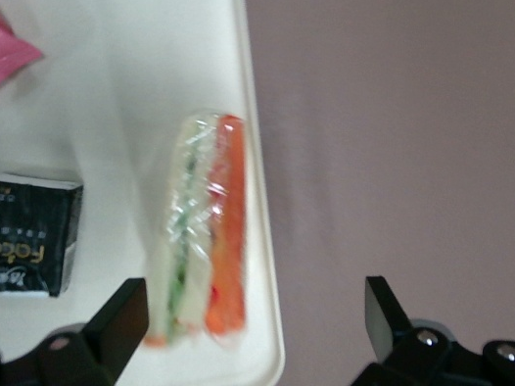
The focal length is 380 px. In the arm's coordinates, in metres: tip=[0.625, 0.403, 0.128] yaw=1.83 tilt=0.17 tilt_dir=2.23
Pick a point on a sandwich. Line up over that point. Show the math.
Sandwich: at (206, 229)
Spot straight below the gripper: (246, 218)
Error right in the picture ≈ -0.027 m
Error up in the picture ≈ -0.003 m
Picture right, in the arm's axes = (cos(yaw), sin(yaw)) = (cos(1.83), sin(1.83)) = (-0.256, 0.967)
Picture up, in the arm's axes = (-sin(yaw), cos(yaw)) = (-0.967, -0.256)
Move = error right · picture right + error up · picture up = -0.027 · (-0.256, 0.967) + (-0.003) · (-0.967, -0.256) = (0.010, -0.025) m
Target = tip + move = (0.625, 0.403) + (0.010, -0.025) = (0.635, 0.378) m
Length of the move = √(0.010² + (-0.025)²) = 0.027 m
Lined up before the move (within 0.02 m)? 0.027 ≥ 0.02, so no
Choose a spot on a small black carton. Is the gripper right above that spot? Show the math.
Small black carton: at (24, 234)
Spot straight below the gripper: (246, 218)
Error right in the picture ≈ -0.135 m
Error up in the picture ≈ 0.001 m
Picture right, in the arm's axes = (cos(yaw), sin(yaw)) = (cos(1.83), sin(1.83)) = (-0.256, 0.967)
Picture up, in the arm's axes = (-sin(yaw), cos(yaw)) = (-0.967, -0.256)
Move = error right · picture right + error up · picture up = -0.135 · (-0.256, 0.967) + 0.001 · (-0.967, -0.256) = (0.034, -0.131) m
Target = tip + move = (0.625, 0.403) + (0.034, -0.131) = (0.659, 0.272) m
Length of the move = √(0.034² + (-0.131)²) = 0.135 m
Lined up (within 0.02 m)? 0.135 ≥ 0.02, so no
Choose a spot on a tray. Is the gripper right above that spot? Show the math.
Tray: at (113, 43)
Spot straight below the gripper: (246, 218)
Error right in the picture ≈ -0.086 m
Error up in the picture ≈ 0.122 m
Picture right, in the arm's axes = (cos(yaw), sin(yaw)) = (cos(1.83), sin(1.83)) = (-0.256, 0.967)
Picture up, in the arm's axes = (-sin(yaw), cos(yaw)) = (-0.967, -0.256)
Move = error right · picture right + error up · picture up = -0.086 · (-0.256, 0.967) + 0.122 · (-0.967, -0.256) = (-0.096, -0.114) m
Target = tip + move = (0.625, 0.403) + (-0.096, -0.114) = (0.529, 0.289) m
Length of the move = √((-0.096)² + (-0.114)²) = 0.149 m
Lined up (within 0.02 m)? 0.149 ≥ 0.02, so no
